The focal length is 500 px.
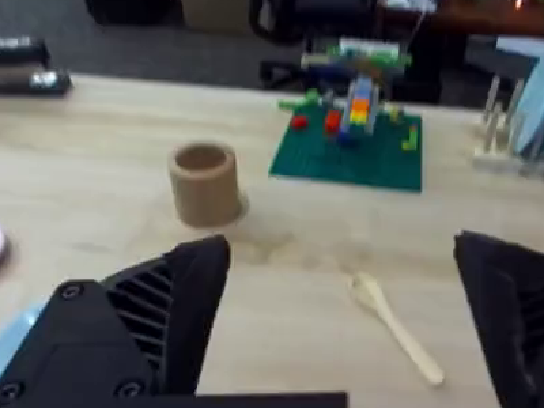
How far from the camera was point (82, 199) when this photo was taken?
1.661 ft

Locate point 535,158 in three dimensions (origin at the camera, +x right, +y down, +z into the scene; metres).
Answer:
(0.281, -0.049, 0.502)

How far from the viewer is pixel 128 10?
10.857 feet

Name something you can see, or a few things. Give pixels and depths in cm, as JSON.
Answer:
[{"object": "spoon", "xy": [395, 325], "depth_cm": 36.6}, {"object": "container", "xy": [203, 184], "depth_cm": 43.5}]

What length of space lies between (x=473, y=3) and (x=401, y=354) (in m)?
1.24

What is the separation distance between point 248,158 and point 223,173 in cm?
12.0

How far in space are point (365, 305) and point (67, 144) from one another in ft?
1.26

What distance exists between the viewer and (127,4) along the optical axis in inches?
129.27

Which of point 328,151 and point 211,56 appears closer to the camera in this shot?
point 328,151

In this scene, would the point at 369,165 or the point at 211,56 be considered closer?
the point at 369,165

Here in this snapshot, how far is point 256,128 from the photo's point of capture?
60.4 centimetres

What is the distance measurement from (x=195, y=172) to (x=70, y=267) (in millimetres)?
128

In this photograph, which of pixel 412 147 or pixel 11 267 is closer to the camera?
pixel 11 267

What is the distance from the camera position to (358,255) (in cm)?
43.3

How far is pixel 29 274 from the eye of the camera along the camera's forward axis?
1.415 ft

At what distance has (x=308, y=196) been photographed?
1.639 ft

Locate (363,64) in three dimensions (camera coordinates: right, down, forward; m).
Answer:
(0.098, -0.149, 0.523)

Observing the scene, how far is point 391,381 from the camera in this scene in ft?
1.10
